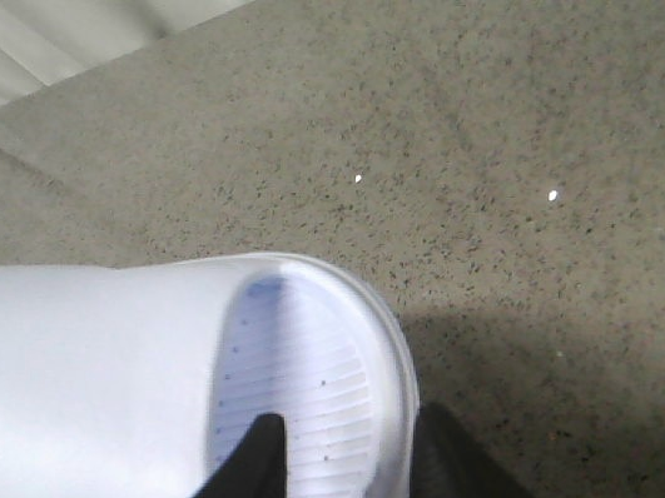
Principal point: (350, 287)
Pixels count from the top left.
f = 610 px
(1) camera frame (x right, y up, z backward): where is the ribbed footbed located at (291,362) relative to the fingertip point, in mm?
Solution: (-18, 10, -65)
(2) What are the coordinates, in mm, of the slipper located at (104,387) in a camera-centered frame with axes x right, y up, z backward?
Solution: (-66, -27, -165)
